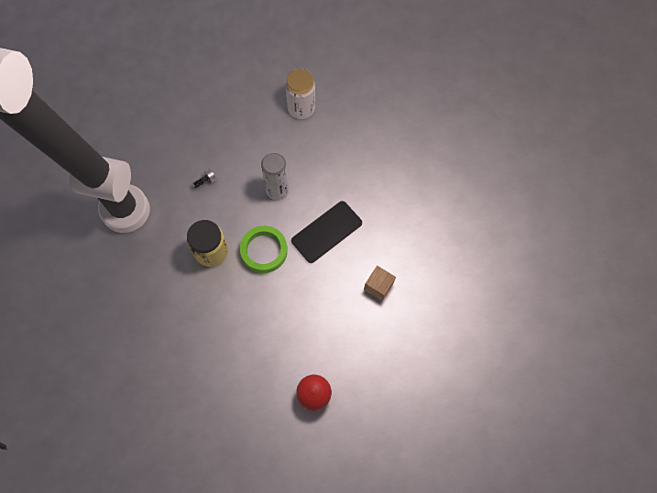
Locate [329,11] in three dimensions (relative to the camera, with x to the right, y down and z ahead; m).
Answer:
(0.002, -0.608, 1.575)

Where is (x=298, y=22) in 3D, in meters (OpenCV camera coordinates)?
(-0.078, -0.575, 1.561)

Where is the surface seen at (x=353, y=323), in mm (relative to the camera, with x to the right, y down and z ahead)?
(53, 164, 1295)

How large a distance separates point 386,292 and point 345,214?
213mm

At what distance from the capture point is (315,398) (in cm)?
117.8

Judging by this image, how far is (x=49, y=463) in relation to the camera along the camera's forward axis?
1188mm

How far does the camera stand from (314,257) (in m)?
1.335

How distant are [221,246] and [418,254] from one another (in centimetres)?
43.3

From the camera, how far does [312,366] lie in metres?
1.262

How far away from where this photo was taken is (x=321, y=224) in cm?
136.2

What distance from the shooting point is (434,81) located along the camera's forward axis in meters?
1.507

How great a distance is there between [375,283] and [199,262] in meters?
0.387

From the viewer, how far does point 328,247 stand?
134.3 centimetres

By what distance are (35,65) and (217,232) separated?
0.699 meters

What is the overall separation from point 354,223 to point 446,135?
0.323m

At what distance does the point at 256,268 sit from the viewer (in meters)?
1.307

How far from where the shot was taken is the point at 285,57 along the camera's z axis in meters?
1.524

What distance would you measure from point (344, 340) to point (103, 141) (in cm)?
73.9
